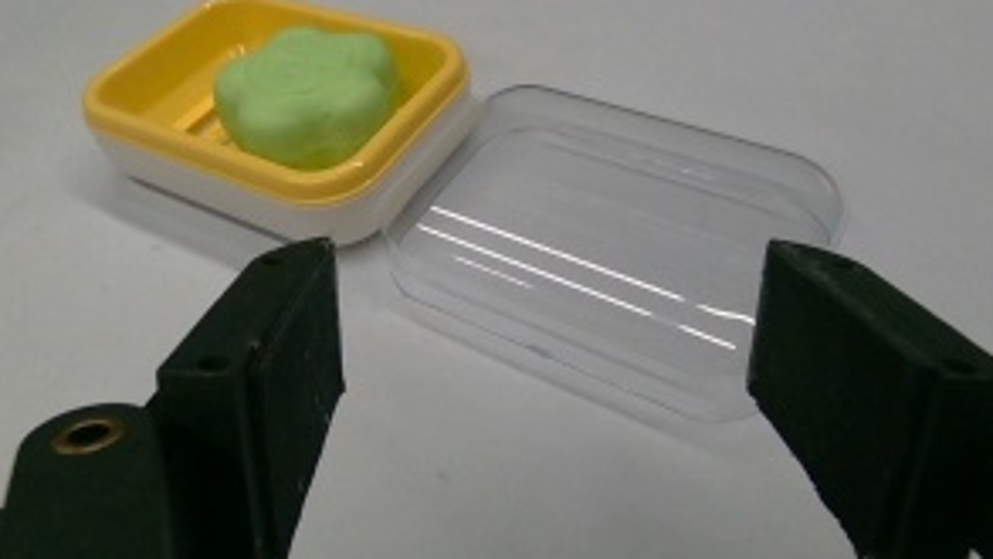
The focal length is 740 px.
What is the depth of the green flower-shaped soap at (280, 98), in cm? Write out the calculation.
Real size ~ 6.2 cm
Opposite edges: (215, 98), (394, 98)
Size in the image = 394 - 215 = 179 px
Distance = focal length * real size / size in the image = 740 * 6.2 / 179 = 25.6 cm
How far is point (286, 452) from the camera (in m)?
0.077
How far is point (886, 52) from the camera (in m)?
0.306
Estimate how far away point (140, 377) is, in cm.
22.6
